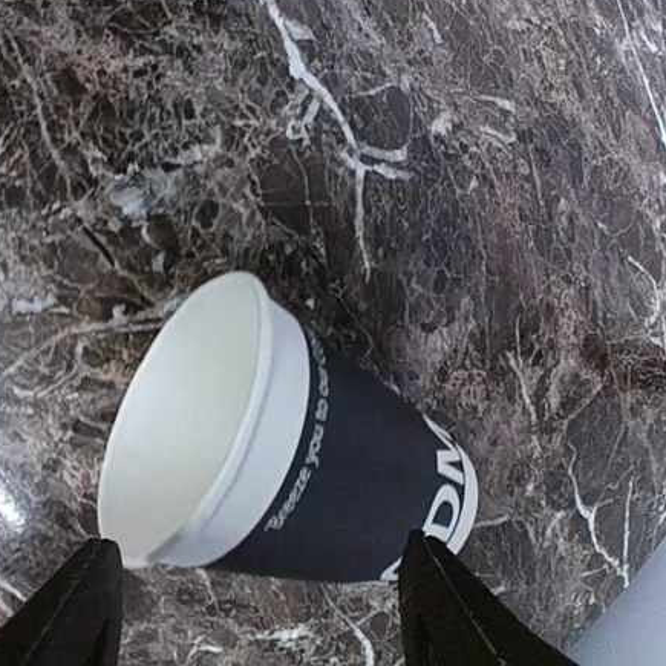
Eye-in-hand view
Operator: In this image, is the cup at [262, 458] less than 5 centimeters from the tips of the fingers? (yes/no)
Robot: Yes.
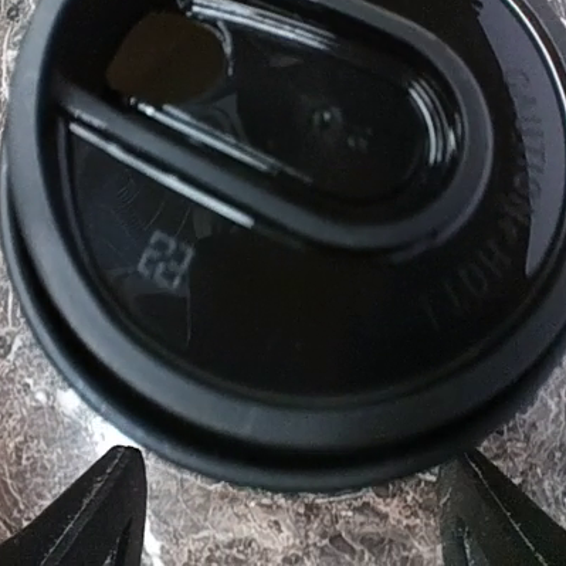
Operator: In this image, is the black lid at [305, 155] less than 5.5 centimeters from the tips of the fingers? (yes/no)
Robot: No.
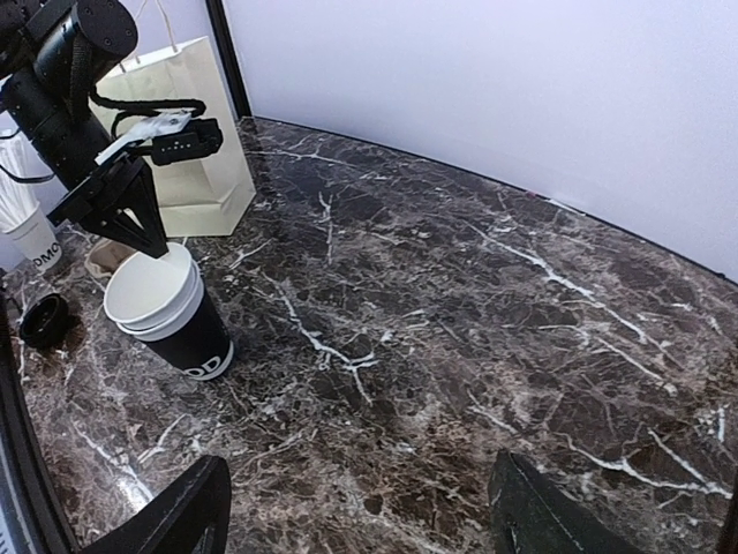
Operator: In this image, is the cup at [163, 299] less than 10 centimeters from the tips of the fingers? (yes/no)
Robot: No.
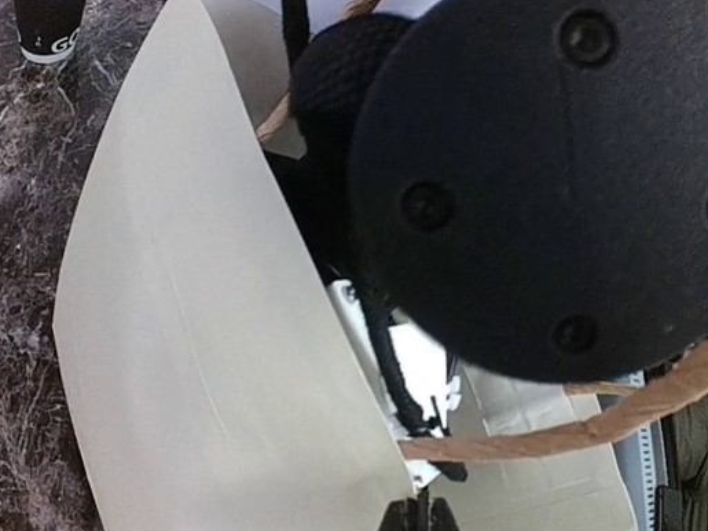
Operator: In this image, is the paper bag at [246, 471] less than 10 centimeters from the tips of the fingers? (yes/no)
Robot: Yes.
